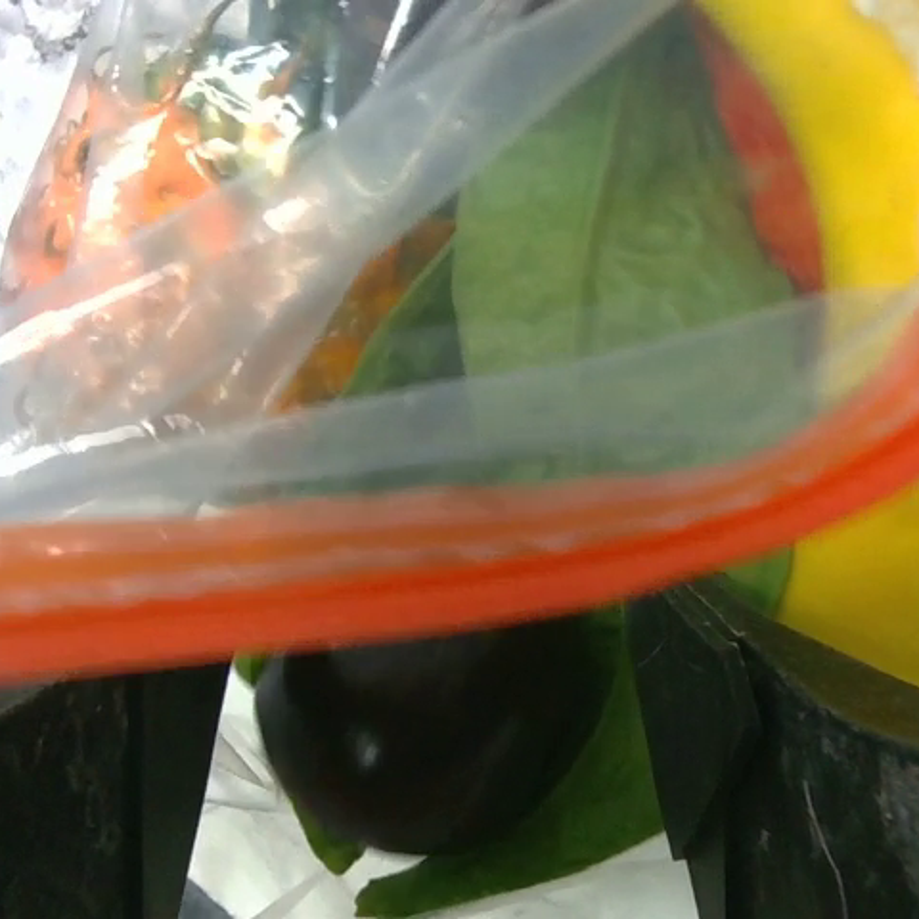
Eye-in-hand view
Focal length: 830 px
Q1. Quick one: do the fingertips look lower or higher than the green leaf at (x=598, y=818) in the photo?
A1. Higher

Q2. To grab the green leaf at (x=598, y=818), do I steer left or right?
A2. Right

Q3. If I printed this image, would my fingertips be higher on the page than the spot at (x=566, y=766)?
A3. Yes

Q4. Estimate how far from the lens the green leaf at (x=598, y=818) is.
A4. Around 16.3 cm

